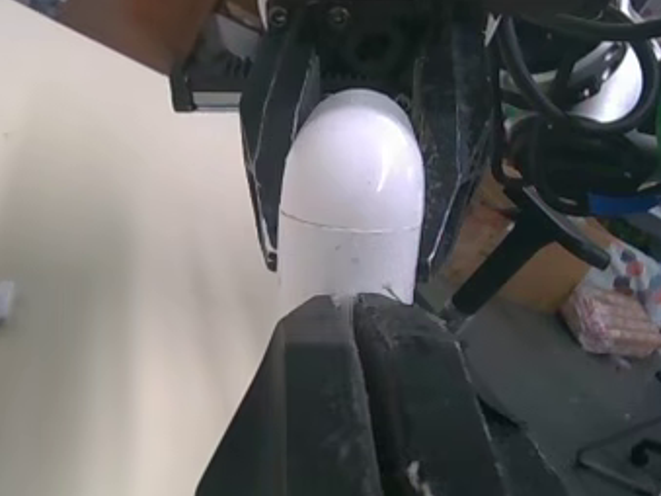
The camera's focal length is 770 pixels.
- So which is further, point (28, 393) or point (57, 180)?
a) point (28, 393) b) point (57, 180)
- b)
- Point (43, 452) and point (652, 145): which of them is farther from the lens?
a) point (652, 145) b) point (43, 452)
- a)
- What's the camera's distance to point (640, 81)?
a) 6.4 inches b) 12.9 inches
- b)
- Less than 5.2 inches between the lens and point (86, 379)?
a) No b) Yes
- a)
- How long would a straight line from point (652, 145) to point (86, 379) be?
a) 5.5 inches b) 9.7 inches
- b)
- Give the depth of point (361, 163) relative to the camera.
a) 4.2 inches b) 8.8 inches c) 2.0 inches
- a)
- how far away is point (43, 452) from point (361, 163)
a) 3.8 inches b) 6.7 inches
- b)
